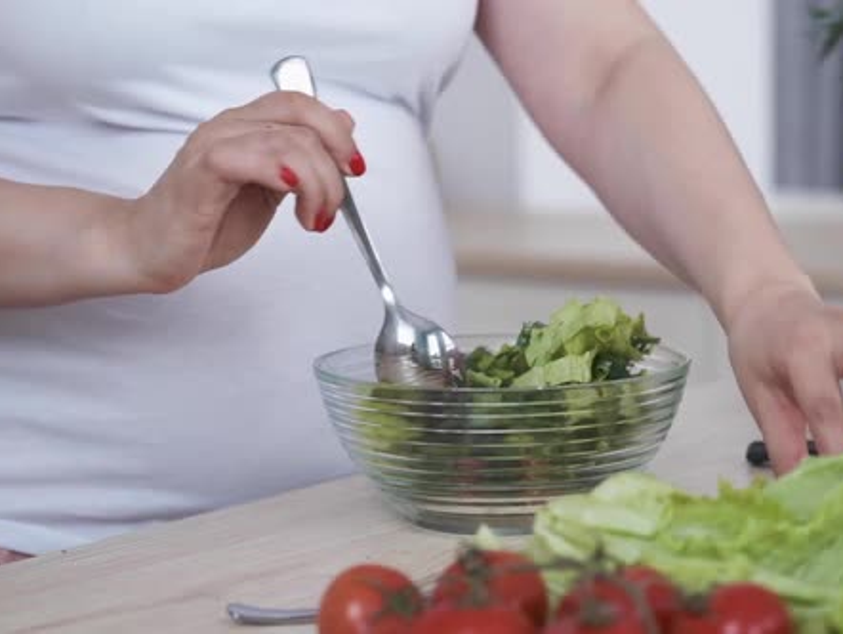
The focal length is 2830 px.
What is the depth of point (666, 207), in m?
1.702
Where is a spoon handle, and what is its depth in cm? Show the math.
Position in the image: (306, 84)
Edges: (287, 58), (391, 306)
Size in the image = √((391 - 287)² + (306 - 58)²) = 269 px
Physical size ≈ 15.1 cm
Depth = focal length × physical size / size in the image = 2830 × 15.1 / 269 = 158.9 cm
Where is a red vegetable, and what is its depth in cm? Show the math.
Position in the image: (494, 583)
Edges: (439, 577), (546, 591)
Size in the image = √((546 - 439)² + (591 - 577)²) = 108 px
Physical size ≈ 4.5 cm
Depth = focal length × physical size / size in the image = 2830 × 4.5 / 108 = 117.9 cm
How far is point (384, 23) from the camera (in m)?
1.741
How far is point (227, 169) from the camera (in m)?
1.443
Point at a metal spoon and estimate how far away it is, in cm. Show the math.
Position in the image: (401, 327)
Edges: (283, 60), (431, 384)
Size in the image = √((431 - 283)² + (384 - 60)²) = 356 px
Physical size ≈ 19.8 cm
Depth = focal length × physical size / size in the image = 2830 × 19.8 / 356 = 157.4 cm
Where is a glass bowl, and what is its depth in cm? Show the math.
Position in the image: (496, 438)
Edges: (344, 442), (668, 426)
Size in the image = √((668 - 344)² + (442 - 426)²) = 324 px
Physical size ≈ 17.1 cm
Depth = focal length × physical size / size in the image = 2830 × 17.1 / 324 = 149.4 cm
